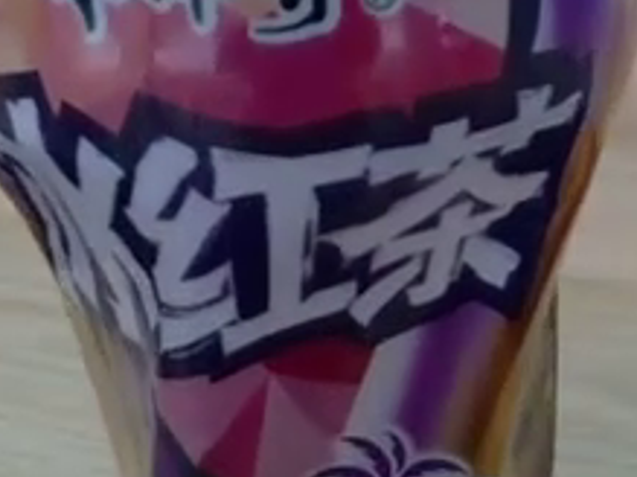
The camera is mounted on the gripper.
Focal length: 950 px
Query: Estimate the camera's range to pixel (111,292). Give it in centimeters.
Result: 7 cm.
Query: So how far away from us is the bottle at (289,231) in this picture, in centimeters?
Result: 6 cm.
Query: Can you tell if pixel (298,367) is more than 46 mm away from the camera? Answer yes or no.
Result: Yes.
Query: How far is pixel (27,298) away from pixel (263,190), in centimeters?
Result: 23 cm.
